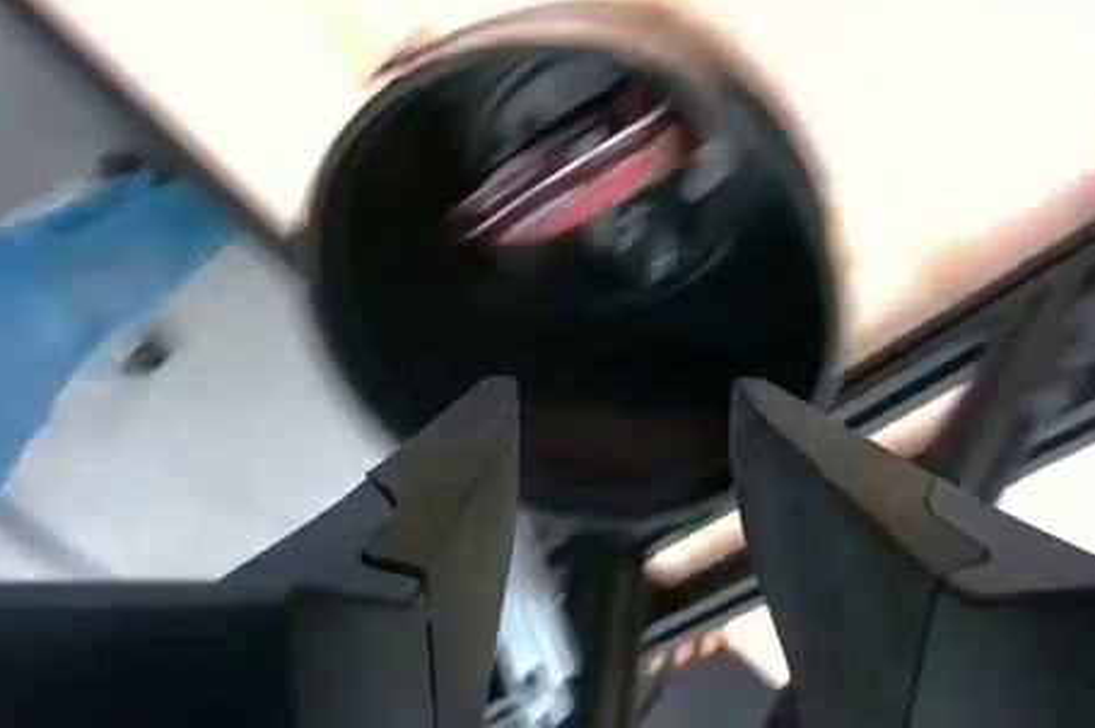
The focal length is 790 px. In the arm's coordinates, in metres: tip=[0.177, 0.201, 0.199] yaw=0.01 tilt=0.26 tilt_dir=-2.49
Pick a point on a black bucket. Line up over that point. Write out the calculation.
Black bucket: at (346, 220)
Spot straight below the gripper: (722, 68)
Offset right in the image ≈ -0.096 m
Offset up in the image ≈ -0.021 m
Image right, in the arm's axes = (cos(yaw), sin(yaw)) = (cos(0.01), sin(0.01)) = (1.000, 0.010)
Image up, in the arm's axes = (-sin(yaw), cos(yaw)) = (-0.010, 1.000)
Move = offset right × image right + offset up × image up = -0.096 × (1.000, 0.010) + (-0.021) × (-0.010, 1.000) = (-0.096, -0.022) m
Goal = tip + move = (0.177, 0.201) + (-0.096, -0.022) = (0.081, 0.179) m
Distance to move = √((-0.096)² + (-0.022)²) = 0.098 m
Lined up before the move (within 0.02 m)? 0.098 ≥ 0.02, so no
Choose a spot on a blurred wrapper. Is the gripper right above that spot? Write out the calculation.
Blurred wrapper: at (565, 162)
Spot straight below the gripper: (722, 68)
Offset right in the image ≈ -0.051 m
Offset up in the image ≈ -0.028 m
Image right, in the arm's axes = (cos(yaw), sin(yaw)) = (cos(0.01), sin(0.01)) = (1.000, 0.010)
Image up, in the arm's axes = (-sin(yaw), cos(yaw)) = (-0.010, 1.000)
Move = offset right × image right + offset up × image up = -0.051 × (1.000, 0.010) + (-0.028) × (-0.010, 1.000) = (-0.051, -0.029) m
Goal = tip + move = (0.177, 0.201) + (-0.051, -0.029) = (0.126, 0.172) m
Distance to move = √((-0.051)² + (-0.029)²) = 0.059 m
Lined up (within 0.02 m)? 0.059 ≥ 0.02, so no
